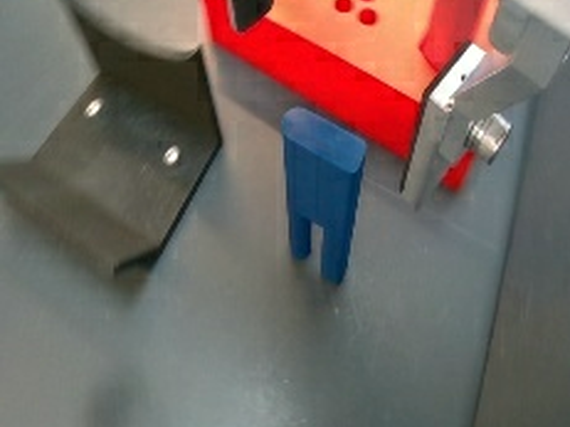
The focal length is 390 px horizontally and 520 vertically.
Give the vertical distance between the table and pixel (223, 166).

approximately 0 millimeters

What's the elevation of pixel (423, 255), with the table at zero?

approximately 0 millimeters

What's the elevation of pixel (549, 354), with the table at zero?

approximately 33 millimeters

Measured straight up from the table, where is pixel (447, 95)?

approximately 157 millimeters

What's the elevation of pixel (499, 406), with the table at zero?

approximately 17 millimeters

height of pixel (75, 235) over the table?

approximately 37 millimeters

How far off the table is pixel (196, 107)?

approximately 32 millimeters

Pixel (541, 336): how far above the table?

approximately 29 millimeters

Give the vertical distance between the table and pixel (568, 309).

approximately 38 millimeters

